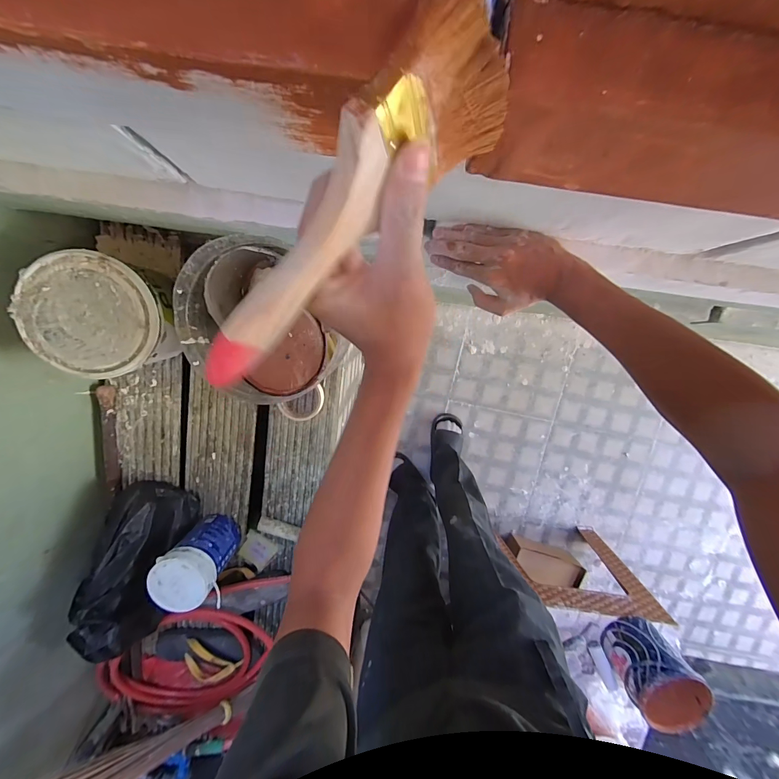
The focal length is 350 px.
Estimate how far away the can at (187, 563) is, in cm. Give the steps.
Endpoints: (156, 605), (237, 524)
Physical size ≈ 23.3 cm
Size in pixels = √((237 − 156)² + (605 − 524)²) = 115 px
Distance = focal length × physical size ÷ size in pixels = 350 × 23.3 ÷ 115 = 70.9 cm
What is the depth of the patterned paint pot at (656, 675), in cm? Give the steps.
Endpoints: (617, 618), (695, 728)
Physical size ≈ 32.3 cm
Size in pixels = √((695 − 617)² + (728 − 618)²) = 135 px
Distance = focal length × physical size ÷ size in pixels = 350 × 32.3 ÷ 135 = 83.7 cm
